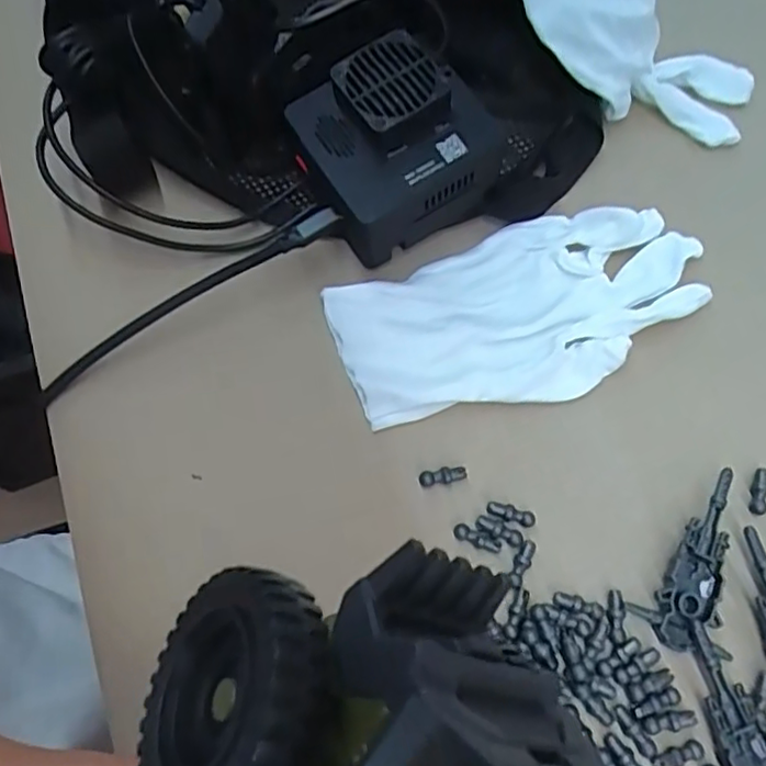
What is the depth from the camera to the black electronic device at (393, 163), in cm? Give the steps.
Opposite edges: (356, 50), (454, 223)
True size parallel to the image plane ≈ 9.4 cm
Apparent size = √((454 − 356)² + (223 − 50)²) = 199 px
Focal length ≈ 680 px
Distance = focal length × true size ÷ apparent size = 680 × 9.4 ÷ 199 = 32.1 cm
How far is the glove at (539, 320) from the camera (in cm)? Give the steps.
Opposite edges: (345, 370), (702, 249)
True size parallel to the image plane ≈ 18.0 cm
Apparent size = √((702 − 345)² + (370 − 249)²) = 377 px
Distance = focal length × true size ÷ apparent size = 680 × 18.0 ÷ 377 = 32.5 cm
